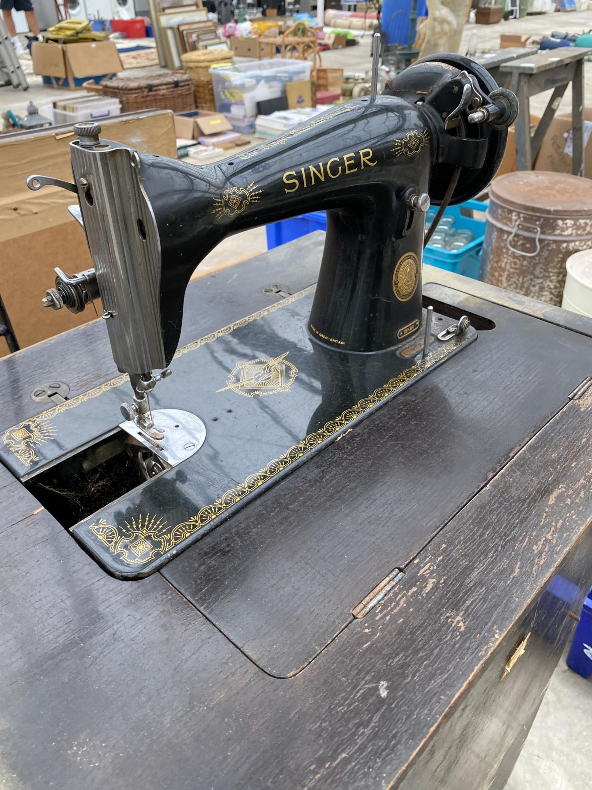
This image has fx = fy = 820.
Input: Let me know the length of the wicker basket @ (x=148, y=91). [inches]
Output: 21.5 inches
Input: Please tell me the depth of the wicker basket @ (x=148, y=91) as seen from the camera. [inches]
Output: 156.1 inches
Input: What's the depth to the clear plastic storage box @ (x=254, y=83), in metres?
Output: 4.031 metres
